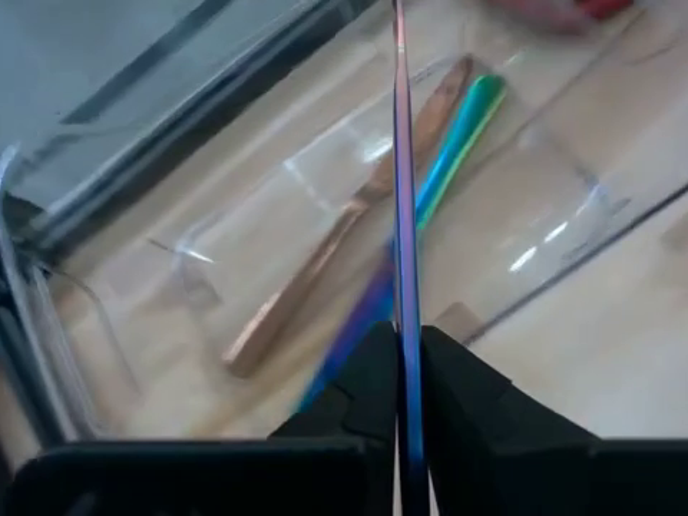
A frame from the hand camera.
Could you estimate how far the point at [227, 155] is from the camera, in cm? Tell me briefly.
29.7 cm, roughly.
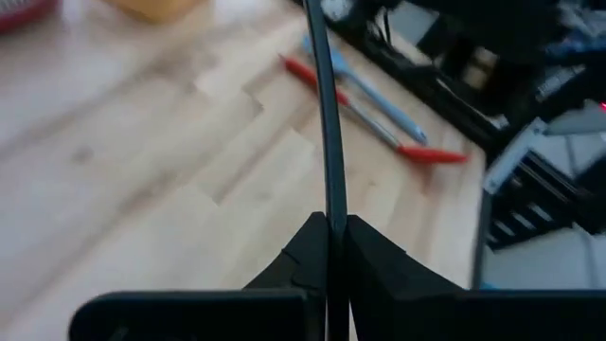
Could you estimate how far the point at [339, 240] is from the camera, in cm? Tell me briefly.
9.1 cm, roughly.
